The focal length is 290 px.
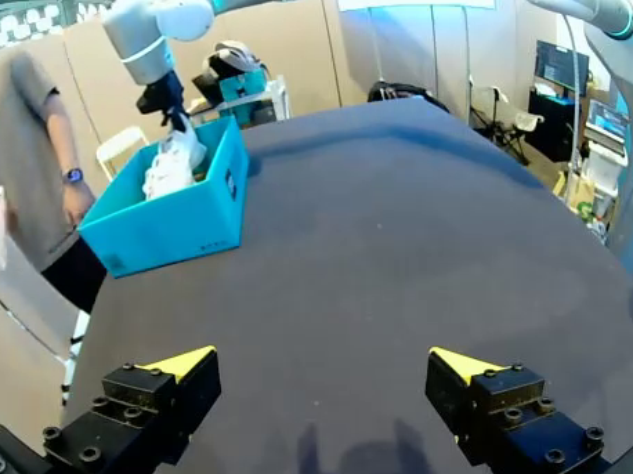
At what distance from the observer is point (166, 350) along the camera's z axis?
0.36m

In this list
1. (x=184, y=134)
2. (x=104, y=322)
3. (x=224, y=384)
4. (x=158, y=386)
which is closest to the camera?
(x=158, y=386)

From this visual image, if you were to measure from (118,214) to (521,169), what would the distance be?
0.83m

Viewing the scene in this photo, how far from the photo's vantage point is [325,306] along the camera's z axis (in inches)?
15.05

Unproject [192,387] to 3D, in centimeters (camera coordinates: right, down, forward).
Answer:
(-4.1, 5.0, 8.1)

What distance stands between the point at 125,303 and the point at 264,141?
62.4 centimetres

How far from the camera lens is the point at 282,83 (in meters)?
2.01

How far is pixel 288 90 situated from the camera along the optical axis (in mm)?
2202

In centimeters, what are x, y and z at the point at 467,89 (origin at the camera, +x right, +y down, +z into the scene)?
(118.8, -118.2, 188.0)

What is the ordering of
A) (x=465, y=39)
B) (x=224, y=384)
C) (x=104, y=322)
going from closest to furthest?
(x=224, y=384), (x=104, y=322), (x=465, y=39)

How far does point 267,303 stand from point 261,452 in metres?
0.21

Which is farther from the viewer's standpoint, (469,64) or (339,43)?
(339,43)

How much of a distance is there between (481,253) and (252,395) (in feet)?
1.24

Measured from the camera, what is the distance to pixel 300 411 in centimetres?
27.9

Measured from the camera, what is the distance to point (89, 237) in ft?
1.41

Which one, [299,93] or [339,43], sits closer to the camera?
[339,43]

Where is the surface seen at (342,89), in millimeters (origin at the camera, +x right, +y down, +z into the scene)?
(203, -1216, 2182)

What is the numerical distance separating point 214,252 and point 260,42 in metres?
2.13

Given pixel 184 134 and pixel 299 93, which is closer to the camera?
pixel 184 134

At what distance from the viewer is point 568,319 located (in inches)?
10.71

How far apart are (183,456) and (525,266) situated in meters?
0.53

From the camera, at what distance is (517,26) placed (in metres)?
1.50

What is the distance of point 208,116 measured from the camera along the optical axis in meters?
2.01
